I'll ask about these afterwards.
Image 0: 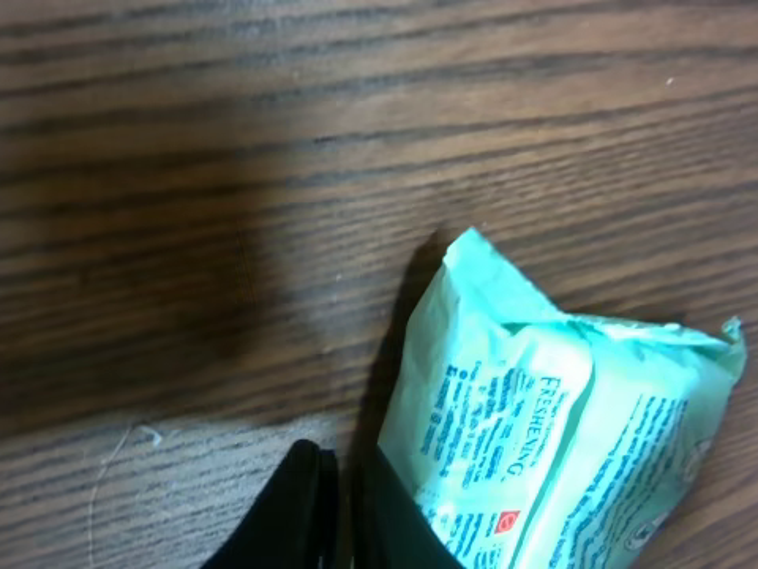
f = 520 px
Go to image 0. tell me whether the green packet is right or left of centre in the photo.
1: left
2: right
2
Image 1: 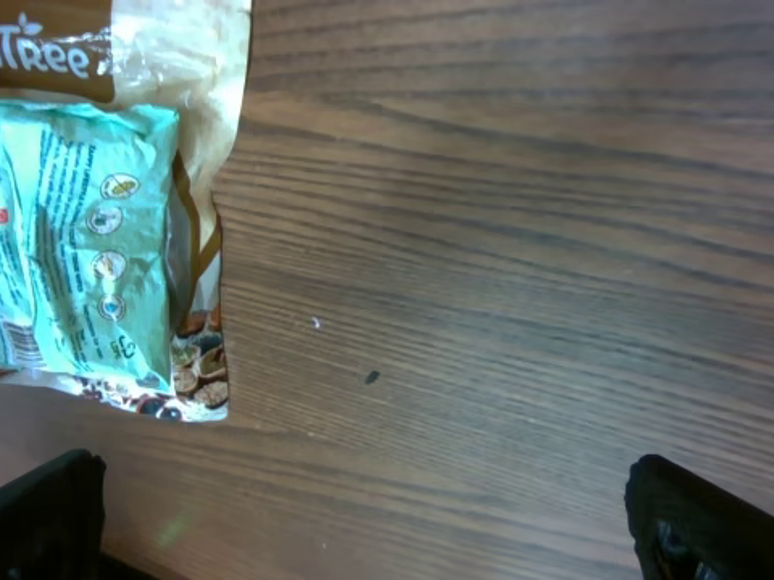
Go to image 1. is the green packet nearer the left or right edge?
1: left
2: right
1
